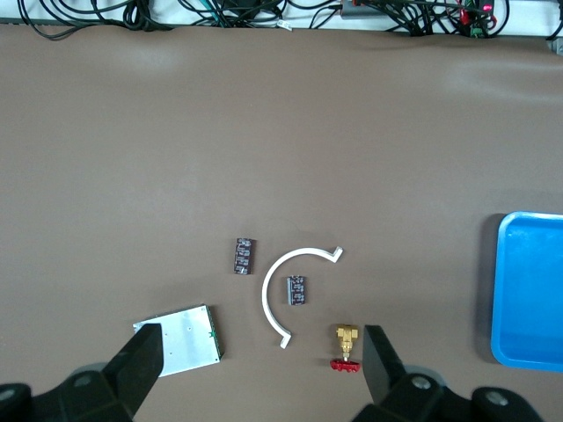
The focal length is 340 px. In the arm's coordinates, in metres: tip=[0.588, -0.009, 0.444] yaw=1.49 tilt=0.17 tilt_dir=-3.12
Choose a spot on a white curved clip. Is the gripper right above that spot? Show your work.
White curved clip: at (332, 257)
Spot straight below the gripper: (284, 268)
Error right in the image: about 0.085 m
Error up in the image: about 0.020 m
Image right, in the arm's axes = (cos(yaw), sin(yaw)) = (cos(1.49), sin(1.49)) = (0.081, 0.997)
Image up, in the arm's axes = (-sin(yaw), cos(yaw)) = (-0.997, 0.081)
Move = error right * image right + error up * image up = 0.085 * (0.081, 0.997) + 0.020 * (-0.997, 0.081) = (-0.013, 0.086) m
Goal = tip + move = (0.588, -0.009) + (-0.013, 0.086) = (0.575, 0.077) m
Length of the move = sqrt((-0.013)^2 + 0.086^2) = 0.087 m
Lined up (within 0.02 m)? 0.087 >= 0.02, so no
